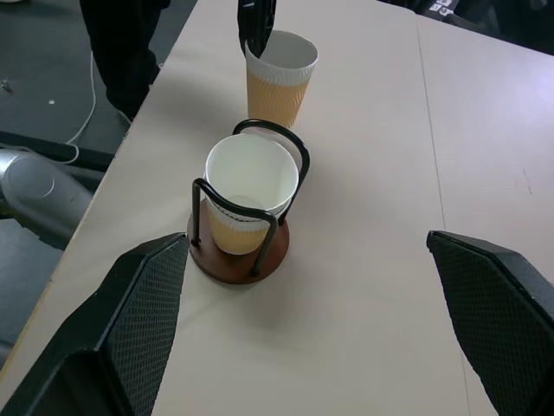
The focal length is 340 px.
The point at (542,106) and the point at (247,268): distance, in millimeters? 614 mm
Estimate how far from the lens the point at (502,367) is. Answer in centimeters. 7.1 cm
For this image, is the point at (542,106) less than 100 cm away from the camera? yes
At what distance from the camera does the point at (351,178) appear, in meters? 0.427 m
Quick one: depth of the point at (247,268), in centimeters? 33.3 cm
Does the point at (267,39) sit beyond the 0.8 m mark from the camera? no
